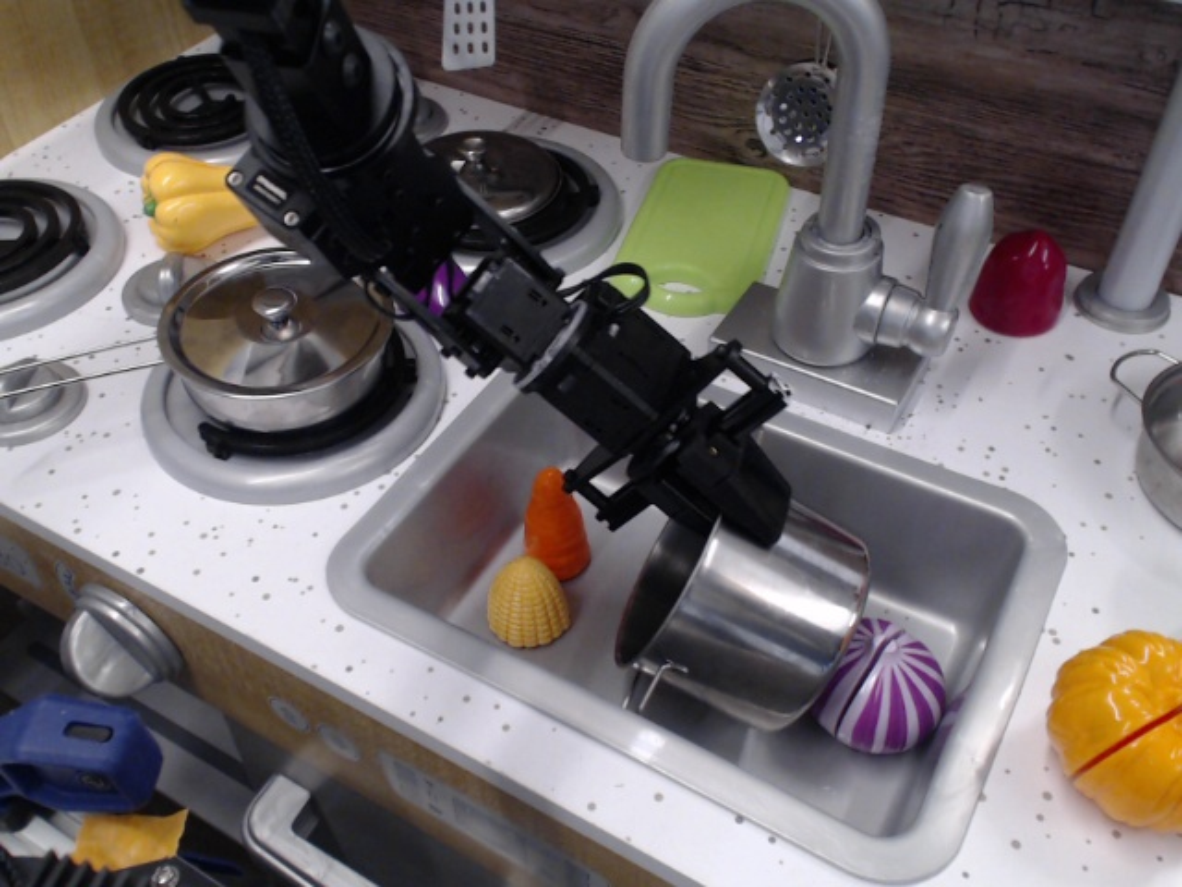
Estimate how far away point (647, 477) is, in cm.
42.2
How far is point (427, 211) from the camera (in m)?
0.36
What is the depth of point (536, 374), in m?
0.39
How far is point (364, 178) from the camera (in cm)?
31.7
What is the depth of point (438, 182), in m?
0.36
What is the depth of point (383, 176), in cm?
33.2
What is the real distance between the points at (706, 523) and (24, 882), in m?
0.25
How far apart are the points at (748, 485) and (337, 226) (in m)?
0.17
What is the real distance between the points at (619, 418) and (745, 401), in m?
0.05
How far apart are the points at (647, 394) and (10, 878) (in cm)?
24.3
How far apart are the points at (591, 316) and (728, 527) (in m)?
0.10
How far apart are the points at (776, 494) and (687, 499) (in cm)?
3.5
